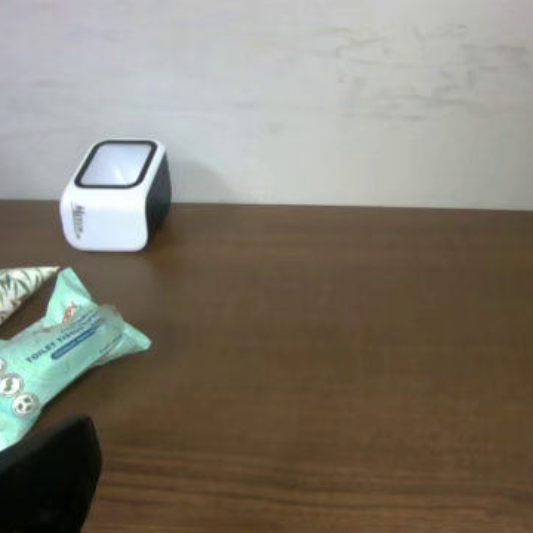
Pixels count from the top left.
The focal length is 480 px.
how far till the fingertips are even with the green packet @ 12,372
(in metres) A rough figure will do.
0.16 m
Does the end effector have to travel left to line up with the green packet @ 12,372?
yes
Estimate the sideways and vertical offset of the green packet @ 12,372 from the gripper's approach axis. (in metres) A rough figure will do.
0.20 m to the left; 0.11 m down
